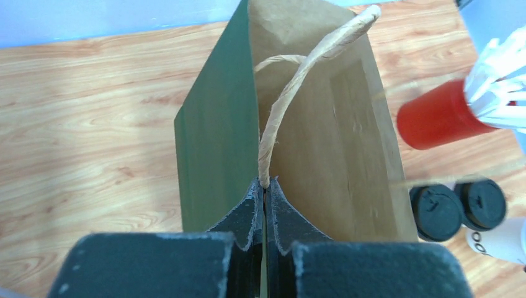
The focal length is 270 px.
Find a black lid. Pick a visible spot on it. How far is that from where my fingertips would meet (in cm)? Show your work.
Where the fingertips would meet: pixel (265, 183), depth ≈ 14.9 cm
Black lid: pixel (481, 195), depth ≈ 41.0 cm
Forward = object depth − fingertip depth = 41.0 − 14.9 = 26.1 cm
Right of the fingertips ≈ 33.2 cm
Down from the fingertips ≈ 5.0 cm
Total distance = √(forward² + right² + down²) = √(26.1² + 33.2² + 5.0²) = 42.5 cm
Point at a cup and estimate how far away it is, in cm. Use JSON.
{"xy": [499, 242], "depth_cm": 46.2}
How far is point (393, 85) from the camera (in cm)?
57.1
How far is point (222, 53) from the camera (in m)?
0.197
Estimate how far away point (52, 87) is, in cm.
42.2
